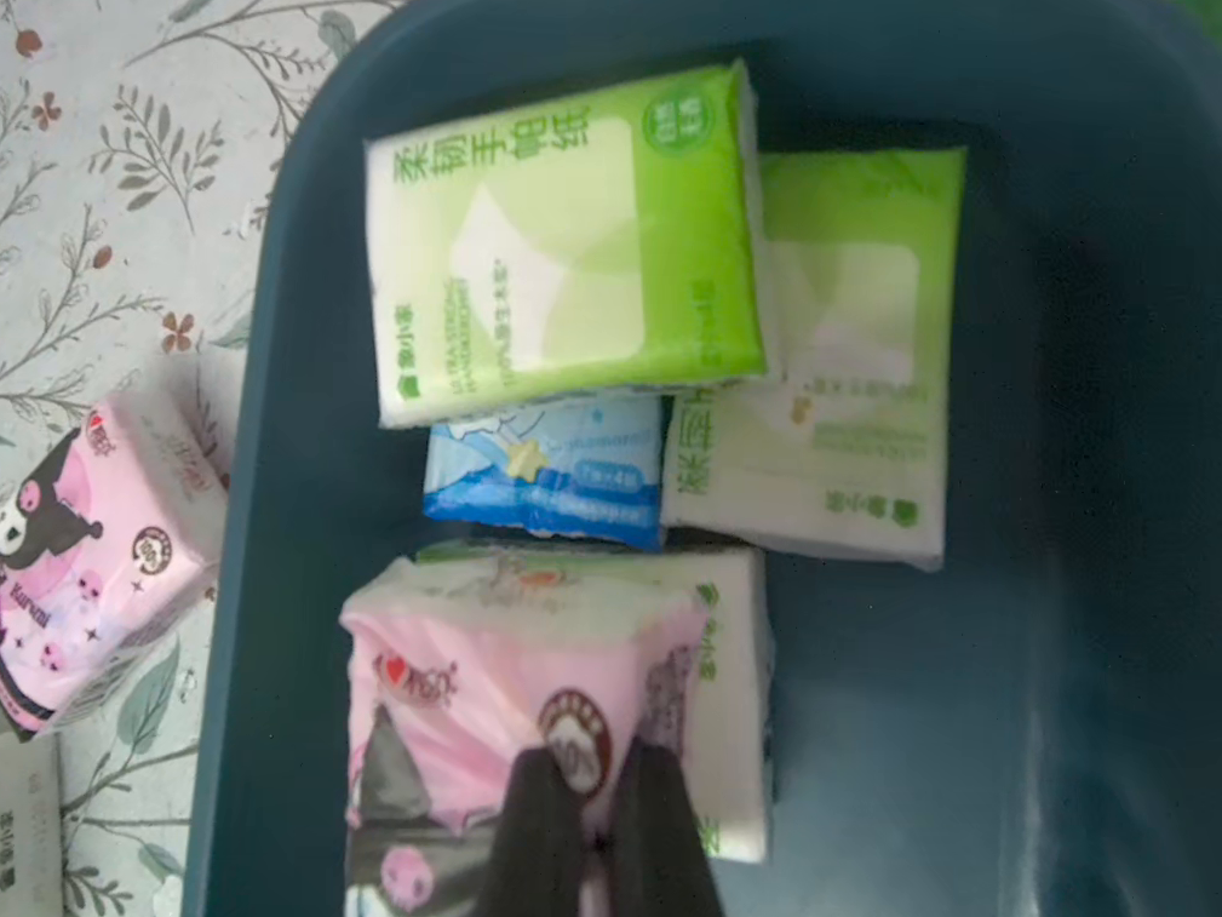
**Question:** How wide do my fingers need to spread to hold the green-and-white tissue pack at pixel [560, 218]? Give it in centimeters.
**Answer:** 4.9 centimeters.

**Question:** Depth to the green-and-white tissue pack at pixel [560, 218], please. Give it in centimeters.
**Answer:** 14.1 centimeters.

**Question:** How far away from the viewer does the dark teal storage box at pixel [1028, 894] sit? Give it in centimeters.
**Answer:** 16.0 centimeters.

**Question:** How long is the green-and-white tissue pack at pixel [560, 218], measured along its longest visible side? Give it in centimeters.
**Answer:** 7.1 centimeters.

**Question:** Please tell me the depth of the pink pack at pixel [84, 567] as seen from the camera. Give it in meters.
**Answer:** 0.204 meters.

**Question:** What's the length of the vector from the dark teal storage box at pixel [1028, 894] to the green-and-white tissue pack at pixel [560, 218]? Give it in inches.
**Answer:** 6.0 inches.

